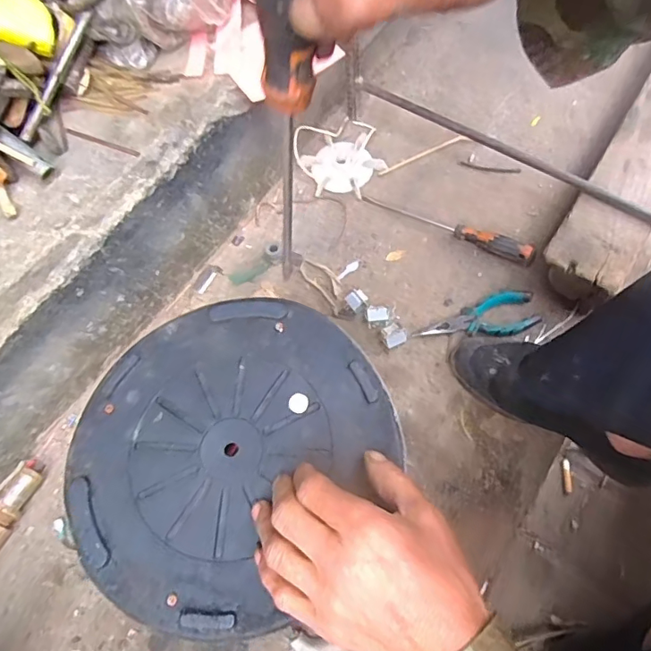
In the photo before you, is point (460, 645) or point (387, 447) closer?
point (460, 645)

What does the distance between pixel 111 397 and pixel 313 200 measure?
17.63 inches

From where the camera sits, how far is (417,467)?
0.590 metres

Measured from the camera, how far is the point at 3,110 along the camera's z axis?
56.6 centimetres

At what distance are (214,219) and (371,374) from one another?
1.227ft

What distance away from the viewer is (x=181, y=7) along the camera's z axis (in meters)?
0.579

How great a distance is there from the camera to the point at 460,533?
57.9 centimetres

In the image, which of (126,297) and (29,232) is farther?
(126,297)

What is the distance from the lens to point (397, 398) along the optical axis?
2.024 feet

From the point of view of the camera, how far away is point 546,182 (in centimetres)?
72.4

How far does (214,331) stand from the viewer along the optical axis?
43.0 cm

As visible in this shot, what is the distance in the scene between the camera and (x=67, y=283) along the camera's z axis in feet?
1.741

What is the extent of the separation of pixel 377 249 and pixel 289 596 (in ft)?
1.603

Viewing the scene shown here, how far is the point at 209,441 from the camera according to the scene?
39.9 centimetres

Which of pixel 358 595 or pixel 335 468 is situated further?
pixel 335 468

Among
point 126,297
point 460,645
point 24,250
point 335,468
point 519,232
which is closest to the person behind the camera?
point 460,645

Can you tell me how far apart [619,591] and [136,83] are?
35.89 inches

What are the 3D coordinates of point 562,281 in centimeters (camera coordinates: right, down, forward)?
(29.9, -5.6, 61.8)

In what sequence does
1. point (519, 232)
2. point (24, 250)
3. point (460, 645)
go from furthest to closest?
point (519, 232)
point (24, 250)
point (460, 645)

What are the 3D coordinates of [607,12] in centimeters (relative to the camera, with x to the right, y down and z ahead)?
(17.9, -19.9, 30.7)

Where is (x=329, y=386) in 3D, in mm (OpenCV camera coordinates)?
(4, 50, 406)

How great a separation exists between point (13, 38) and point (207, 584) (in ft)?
1.949

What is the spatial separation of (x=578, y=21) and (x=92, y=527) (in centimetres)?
48.2
